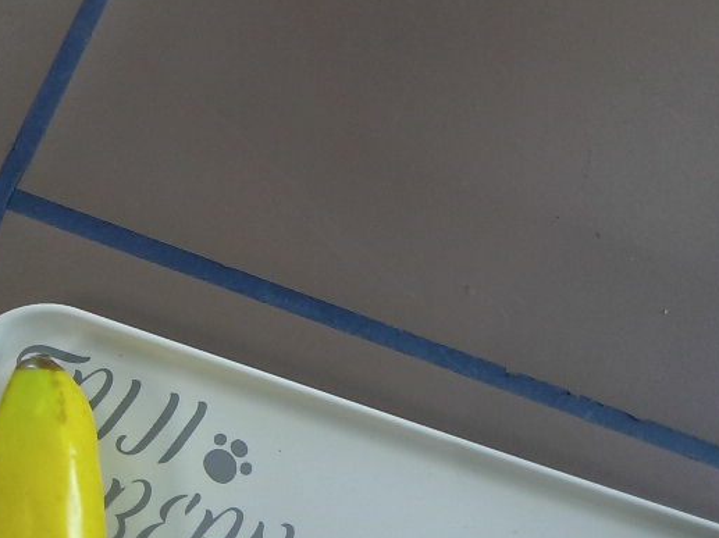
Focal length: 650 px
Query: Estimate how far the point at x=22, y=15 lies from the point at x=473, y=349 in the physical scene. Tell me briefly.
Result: About 25.3 cm.
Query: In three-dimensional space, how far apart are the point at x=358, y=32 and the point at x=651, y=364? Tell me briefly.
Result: Around 21.1 cm.
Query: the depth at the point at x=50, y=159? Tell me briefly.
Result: It's roughly 27.6 cm from the lens.
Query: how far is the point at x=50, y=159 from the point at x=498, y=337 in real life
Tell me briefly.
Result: My estimate is 21.4 cm.
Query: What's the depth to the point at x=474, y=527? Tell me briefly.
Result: That's 28.0 cm.
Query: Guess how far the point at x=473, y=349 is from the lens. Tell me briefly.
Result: It's 29.5 cm away.
